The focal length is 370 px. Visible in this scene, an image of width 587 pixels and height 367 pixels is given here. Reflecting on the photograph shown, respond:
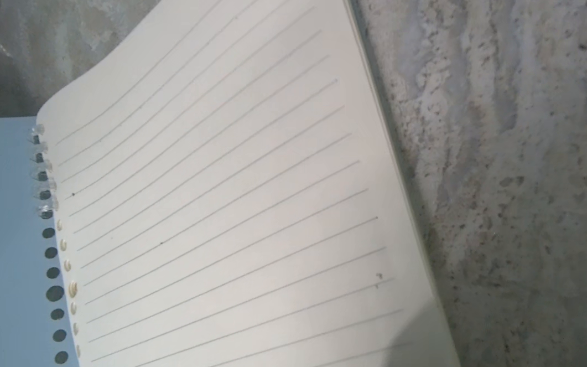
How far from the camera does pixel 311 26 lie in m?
0.126

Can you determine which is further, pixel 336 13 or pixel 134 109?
pixel 134 109

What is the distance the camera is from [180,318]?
158mm

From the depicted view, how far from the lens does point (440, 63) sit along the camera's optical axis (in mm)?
97

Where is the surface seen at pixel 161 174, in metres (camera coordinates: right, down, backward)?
(-0.051, -0.003, -0.172)

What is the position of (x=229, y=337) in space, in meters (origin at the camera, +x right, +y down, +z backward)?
(-0.021, 0.051, -0.140)

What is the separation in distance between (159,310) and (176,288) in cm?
1.4

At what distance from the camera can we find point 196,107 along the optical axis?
16.0cm

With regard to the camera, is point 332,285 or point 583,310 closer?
point 583,310

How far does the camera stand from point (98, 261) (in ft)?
0.660

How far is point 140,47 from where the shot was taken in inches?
7.45

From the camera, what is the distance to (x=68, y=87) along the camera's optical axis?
0.232 metres

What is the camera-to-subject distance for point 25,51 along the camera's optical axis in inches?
10.73

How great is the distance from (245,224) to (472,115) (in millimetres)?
84

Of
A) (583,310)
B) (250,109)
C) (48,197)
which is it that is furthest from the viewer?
(48,197)

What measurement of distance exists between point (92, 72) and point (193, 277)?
0.120 meters

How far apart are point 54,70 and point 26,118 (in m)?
0.029

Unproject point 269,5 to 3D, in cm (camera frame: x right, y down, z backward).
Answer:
(-0.7, -5.7, -13.8)

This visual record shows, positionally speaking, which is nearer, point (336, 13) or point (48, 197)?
point (336, 13)

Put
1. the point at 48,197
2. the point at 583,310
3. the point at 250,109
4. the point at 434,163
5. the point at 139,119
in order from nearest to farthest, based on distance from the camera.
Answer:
the point at 583,310 < the point at 434,163 < the point at 250,109 < the point at 139,119 < the point at 48,197

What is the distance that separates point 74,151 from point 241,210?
0.124 metres

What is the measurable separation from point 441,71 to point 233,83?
79 millimetres

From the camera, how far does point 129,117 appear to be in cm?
19.1
